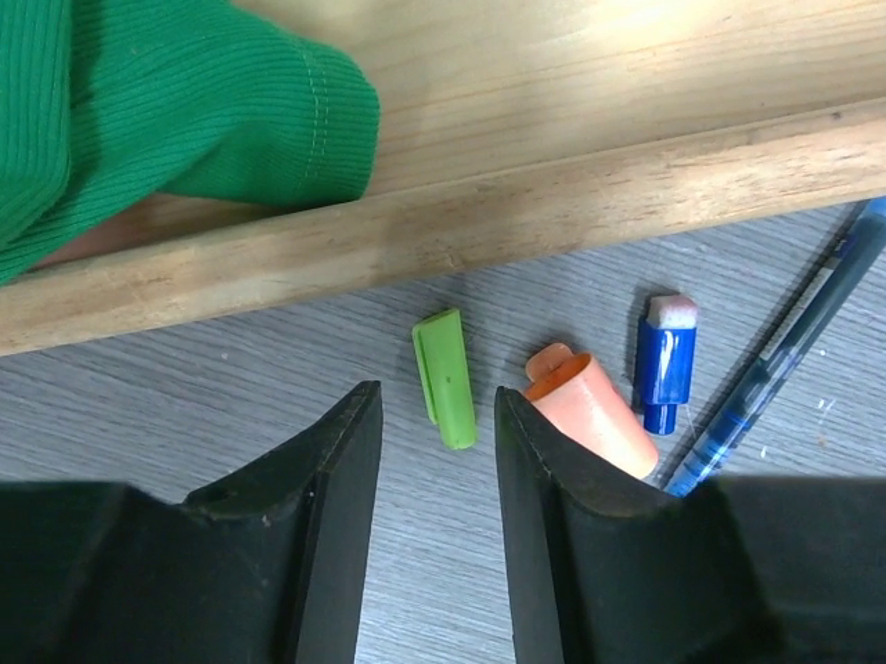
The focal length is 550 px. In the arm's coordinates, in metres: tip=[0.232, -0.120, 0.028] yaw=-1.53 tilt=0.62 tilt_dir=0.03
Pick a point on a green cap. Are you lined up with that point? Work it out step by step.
Green cap: pixel (438, 338)
Spot straight below the gripper: (435, 387)
Gap right in the picture: about 0.001 m
Gap up in the picture: about 0.015 m
Picture right, in the arm's axes = (cos(yaw), sin(yaw)) = (cos(-1.53), sin(-1.53)) = (0.041, -0.999)
Picture up, in the arm's axes = (-sin(yaw), cos(yaw)) = (0.999, 0.041)
Move = gap right * picture right + gap up * picture up = 0.001 * (0.041, -0.999) + 0.015 * (0.999, 0.041) = (0.015, 0.000) m
Target = tip + move = (0.232, -0.120) + (0.015, 0.000) = (0.247, -0.120) m
Distance to move = sqrt(0.015^2 + 0.000^2) = 0.015 m
Lined up (within 0.02 m)? 0.015 < 0.02, so yes
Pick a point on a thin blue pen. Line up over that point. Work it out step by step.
Thin blue pen: pixel (863, 242)
Spot straight below the gripper: (435, 387)
Gap right in the picture: about 0.116 m
Gap up in the picture: about 0.043 m
Picture right, in the arm's axes = (cos(yaw), sin(yaw)) = (cos(-1.53), sin(-1.53)) = (0.041, -0.999)
Picture up, in the arm's axes = (-sin(yaw), cos(yaw)) = (0.999, 0.041)
Move = gap right * picture right + gap up * picture up = 0.116 * (0.041, -0.999) + 0.043 * (0.999, 0.041) = (0.048, -0.114) m
Target = tip + move = (0.232, -0.120) + (0.048, -0.114) = (0.280, -0.234) m
Distance to move = sqrt(0.048^2 + (-0.114)^2) = 0.124 m
Lined up before the move (within 0.02 m)? 0.124 >= 0.02, so no
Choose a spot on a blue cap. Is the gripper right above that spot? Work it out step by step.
Blue cap: pixel (666, 352)
Spot straight below the gripper: (435, 387)
Gap right in the picture: about 0.065 m
Gap up in the picture: about 0.012 m
Picture right, in the arm's axes = (cos(yaw), sin(yaw)) = (cos(-1.53), sin(-1.53)) = (0.041, -0.999)
Picture up, in the arm's axes = (-sin(yaw), cos(yaw)) = (0.999, 0.041)
Move = gap right * picture right + gap up * picture up = 0.065 * (0.041, -0.999) + 0.012 * (0.999, 0.041) = (0.015, -0.064) m
Target = tip + move = (0.232, -0.120) + (0.015, -0.064) = (0.247, -0.184) m
Distance to move = sqrt(0.015^2 + (-0.064)^2) = 0.066 m
Lined up (within 0.02 m)? 0.066 >= 0.02, so no
